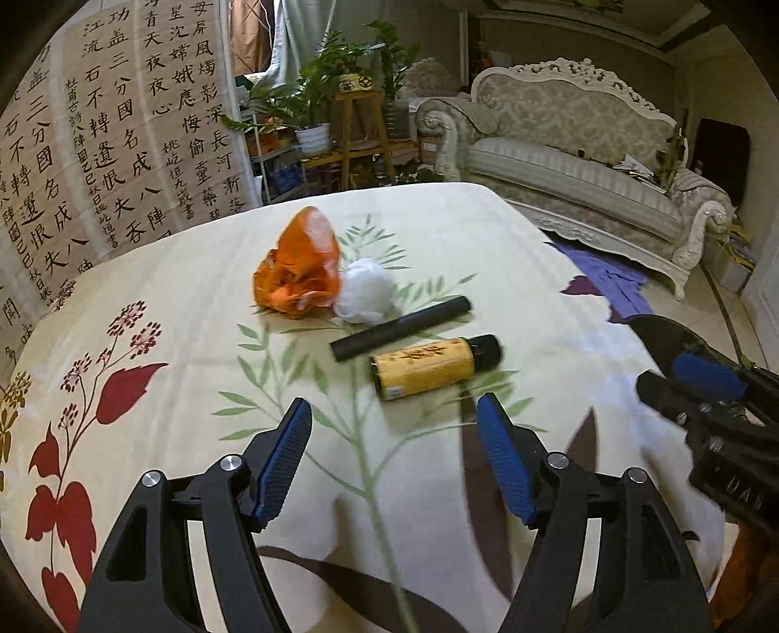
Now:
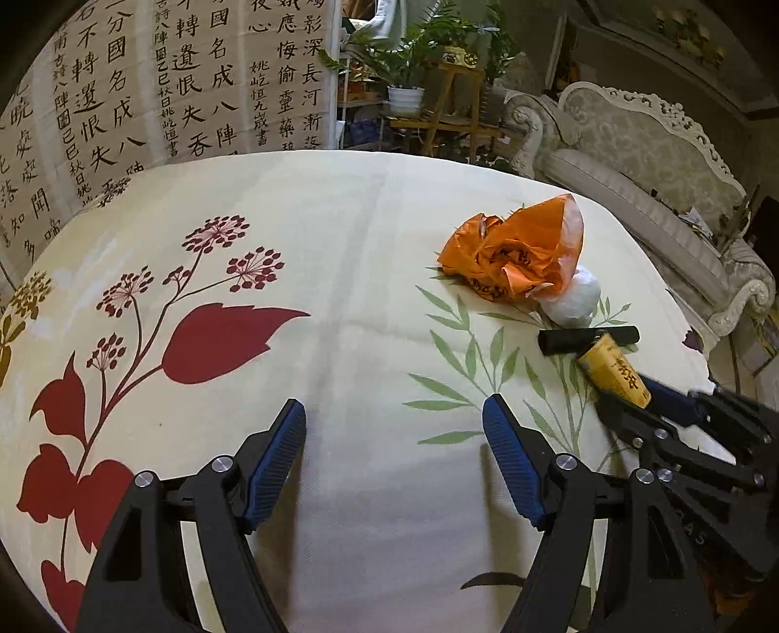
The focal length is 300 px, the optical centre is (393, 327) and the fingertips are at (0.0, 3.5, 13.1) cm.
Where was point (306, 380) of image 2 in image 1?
[163, 407]
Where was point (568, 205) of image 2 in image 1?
[307, 217]
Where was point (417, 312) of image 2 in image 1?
[233, 344]
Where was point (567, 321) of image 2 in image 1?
[356, 317]
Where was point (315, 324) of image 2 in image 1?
[172, 368]
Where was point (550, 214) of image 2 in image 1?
[294, 232]
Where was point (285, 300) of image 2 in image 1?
[158, 357]
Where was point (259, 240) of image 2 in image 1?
[150, 317]
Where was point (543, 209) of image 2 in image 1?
[288, 230]
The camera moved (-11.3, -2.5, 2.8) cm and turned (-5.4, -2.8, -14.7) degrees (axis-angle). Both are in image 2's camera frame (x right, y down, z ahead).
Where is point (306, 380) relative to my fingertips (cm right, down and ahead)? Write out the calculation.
In image 1: (163, 407)
Lens distortion: too large to triangulate
Estimated depth ≈ 13.2 cm
Right of the camera ≈ -4.0 cm
Down from the camera ≈ 2.5 cm
Offset = (right, down, depth) − fingertips = (-4.0, 2.5, 13.2) − (0.0, 3.5, 13.1) = (-4.0, -1.0, 0.1) cm
Between the fingers? maybe
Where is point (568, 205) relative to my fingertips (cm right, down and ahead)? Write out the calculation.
In image 1: (307, 217)
Lens distortion: too large to triangulate
Estimated depth ≈ 12.8 cm
Right of the camera ≈ 9.2 cm
Down from the camera ≈ -6.4 cm
Offset = (right, down, depth) − fingertips = (9.2, -6.4, 12.8) − (0.0, 3.5, 13.1) = (9.2, -9.9, -0.3) cm
Between the fingers? no
